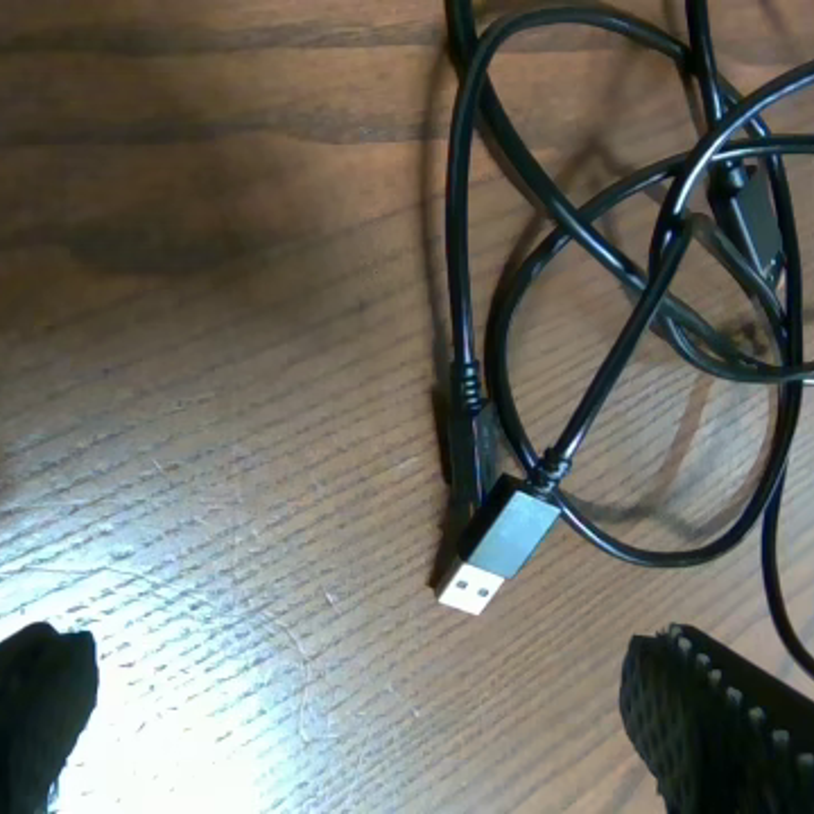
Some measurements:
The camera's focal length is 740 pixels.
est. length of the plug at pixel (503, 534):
33 mm.
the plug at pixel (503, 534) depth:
165 mm.
